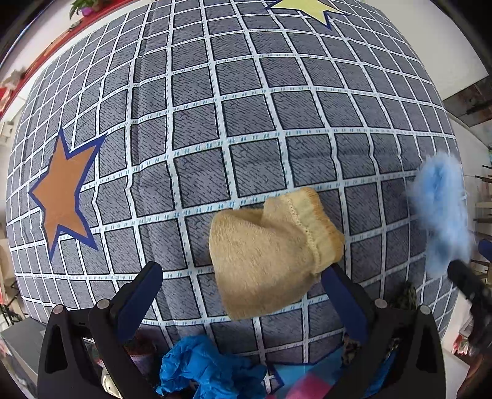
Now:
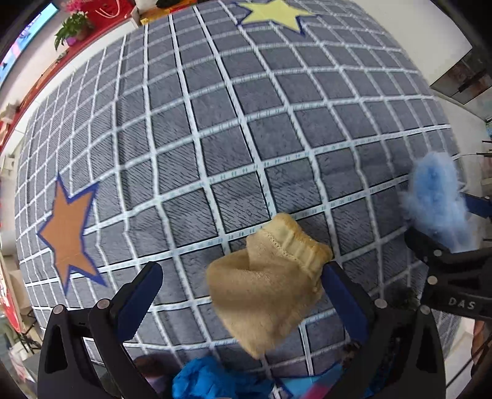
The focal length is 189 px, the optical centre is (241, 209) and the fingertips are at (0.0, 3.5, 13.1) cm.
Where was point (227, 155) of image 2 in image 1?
[249, 119]
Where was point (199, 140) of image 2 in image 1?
[221, 103]
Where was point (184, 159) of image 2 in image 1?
[203, 118]
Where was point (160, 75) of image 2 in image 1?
[186, 41]
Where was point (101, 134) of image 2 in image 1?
[114, 89]
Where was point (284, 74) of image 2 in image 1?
[309, 58]
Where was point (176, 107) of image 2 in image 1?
[199, 70]
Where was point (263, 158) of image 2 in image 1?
[285, 127]
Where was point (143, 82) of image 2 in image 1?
[167, 45]
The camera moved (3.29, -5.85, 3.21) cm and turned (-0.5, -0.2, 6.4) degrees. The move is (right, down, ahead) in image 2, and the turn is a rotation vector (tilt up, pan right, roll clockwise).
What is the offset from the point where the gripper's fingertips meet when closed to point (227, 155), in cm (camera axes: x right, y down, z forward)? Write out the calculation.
In image 1: (249, 119)
Lens distortion: too large to triangulate
Depth ≈ 13.7 cm
Right of the camera ≈ -1.1 cm
Down from the camera ≈ -4.1 cm
Offset = (right, down, depth) − fingertips = (-1.1, -4.1, 13.7) − (0.0, 3.5, 13.1) = (-1.1, -7.6, 0.6) cm
Is that point where the fingertips would close? no
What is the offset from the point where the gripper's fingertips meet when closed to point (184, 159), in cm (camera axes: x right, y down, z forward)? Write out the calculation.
In image 1: (203, 118)
Lens distortion: too large to triangulate
Depth ≈ 13.9 cm
Right of the camera ≈ -4.4 cm
Down from the camera ≈ -3.9 cm
Offset = (right, down, depth) − fingertips = (-4.4, -3.9, 13.9) − (0.0, 3.5, 13.1) = (-4.4, -7.4, 0.8) cm
Is that point where the fingertips would close? no
